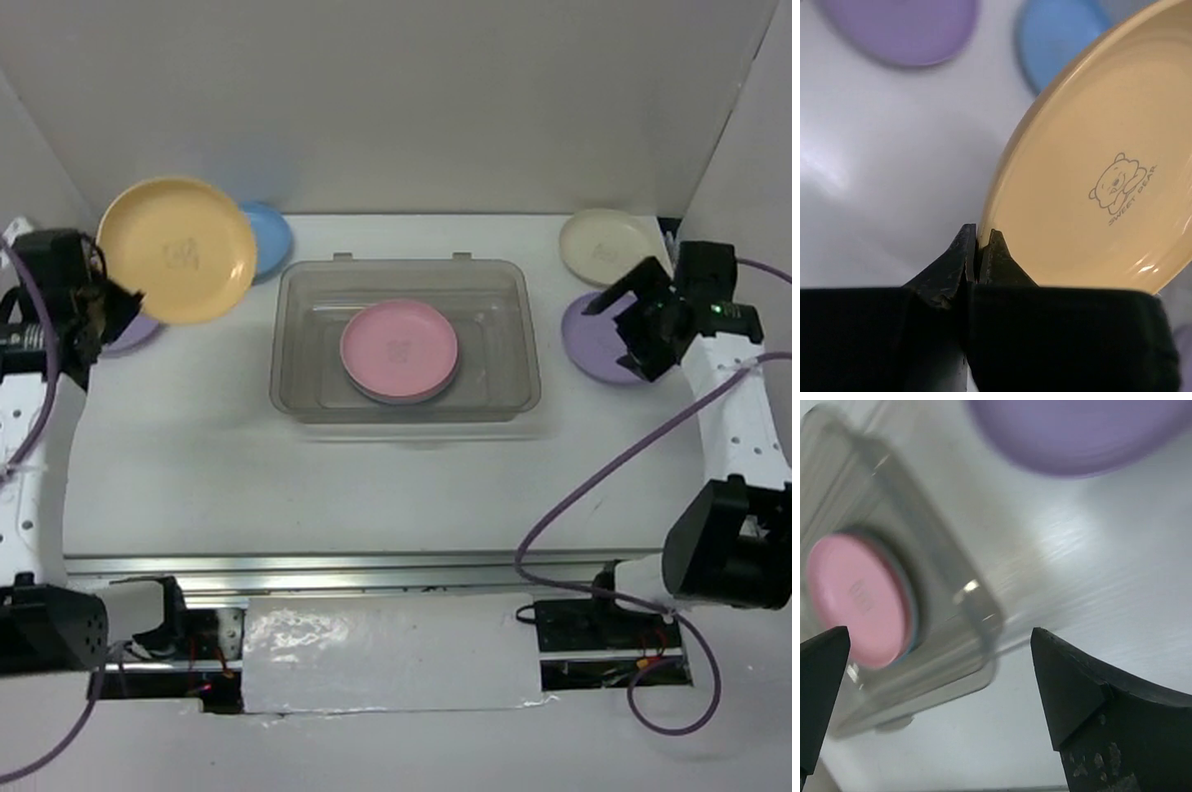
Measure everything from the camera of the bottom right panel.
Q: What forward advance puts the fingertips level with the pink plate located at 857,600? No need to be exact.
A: 9 in ahead.
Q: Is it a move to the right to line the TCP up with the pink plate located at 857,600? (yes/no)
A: No
